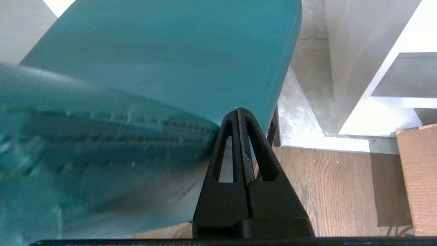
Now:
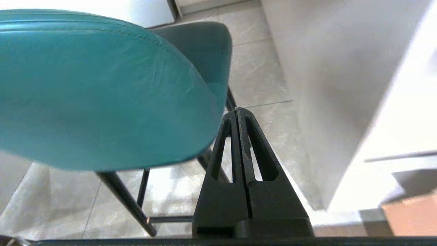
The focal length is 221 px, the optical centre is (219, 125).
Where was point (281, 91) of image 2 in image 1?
[318, 27]
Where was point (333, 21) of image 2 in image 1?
out of view
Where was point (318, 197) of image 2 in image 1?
[332, 126]
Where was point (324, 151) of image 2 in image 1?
[356, 64]
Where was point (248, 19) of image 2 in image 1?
out of view
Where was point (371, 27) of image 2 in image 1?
out of view
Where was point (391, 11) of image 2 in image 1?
out of view
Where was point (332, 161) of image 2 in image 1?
[363, 69]
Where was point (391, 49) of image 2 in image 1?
out of view
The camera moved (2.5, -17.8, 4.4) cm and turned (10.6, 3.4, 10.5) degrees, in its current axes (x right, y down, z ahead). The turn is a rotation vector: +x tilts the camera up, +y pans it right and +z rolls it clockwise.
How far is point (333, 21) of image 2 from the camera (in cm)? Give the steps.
Match in image 1: out of view, so can't triangulate
Estimated depth: about 36.9 cm
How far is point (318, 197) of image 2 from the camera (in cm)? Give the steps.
Match in image 1: (332, 126)
Lens distortion: small
Corrected for the turn = (332, 126) rotated by (-10.6, -3.4, -10.5) degrees = (319, 147)
Shift in y = 147 - 197 = -50 px
Pixels from centre = 147 - 125 = 22 px
Depth = (focal length * move down - pixels from centre * move ahead) / shift = (221 * (-17.8) - 22 * 4.4) / (-50) = (-3933.8 - 96.8) / (-50) = -4030.6 / (-50) = 80.6 cm
